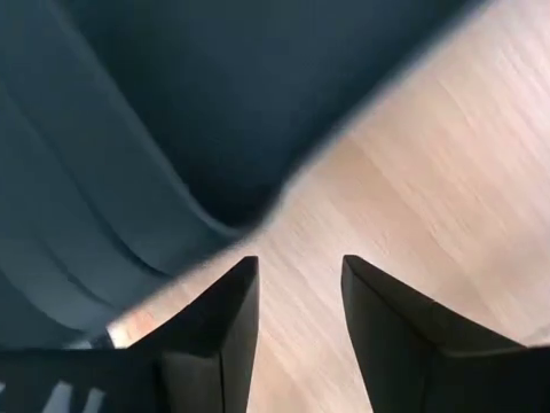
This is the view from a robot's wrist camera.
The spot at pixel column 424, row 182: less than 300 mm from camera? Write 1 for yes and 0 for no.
1
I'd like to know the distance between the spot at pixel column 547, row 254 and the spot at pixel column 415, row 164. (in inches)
2.8 in
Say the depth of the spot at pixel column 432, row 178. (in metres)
0.160 m
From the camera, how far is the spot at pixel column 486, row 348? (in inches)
2.3 in
